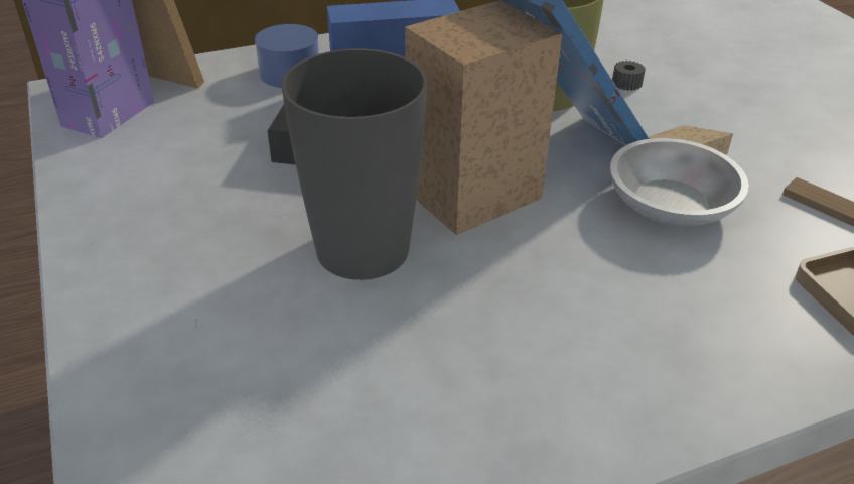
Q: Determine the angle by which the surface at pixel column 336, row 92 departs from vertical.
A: 4 deg
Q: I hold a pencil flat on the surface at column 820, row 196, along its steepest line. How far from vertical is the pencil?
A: 90 deg
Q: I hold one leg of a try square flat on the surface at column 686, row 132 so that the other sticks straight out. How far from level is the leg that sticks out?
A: 69 deg
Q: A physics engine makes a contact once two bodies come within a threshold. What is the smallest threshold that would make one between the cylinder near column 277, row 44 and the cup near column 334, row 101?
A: 0.200 m
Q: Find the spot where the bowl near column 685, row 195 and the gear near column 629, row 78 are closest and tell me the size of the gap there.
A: 0.122 m
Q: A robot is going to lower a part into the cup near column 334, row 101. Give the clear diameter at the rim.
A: 0.080 m
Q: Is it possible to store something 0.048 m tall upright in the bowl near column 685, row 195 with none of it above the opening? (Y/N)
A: N
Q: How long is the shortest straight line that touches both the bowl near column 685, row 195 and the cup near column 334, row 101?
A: 0.145 m
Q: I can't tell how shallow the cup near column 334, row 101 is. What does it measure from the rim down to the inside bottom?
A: 0.124 m
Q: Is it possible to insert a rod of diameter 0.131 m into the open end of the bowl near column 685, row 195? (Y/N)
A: N
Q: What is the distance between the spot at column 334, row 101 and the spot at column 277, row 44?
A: 0.221 m
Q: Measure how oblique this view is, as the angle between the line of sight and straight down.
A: 51 deg
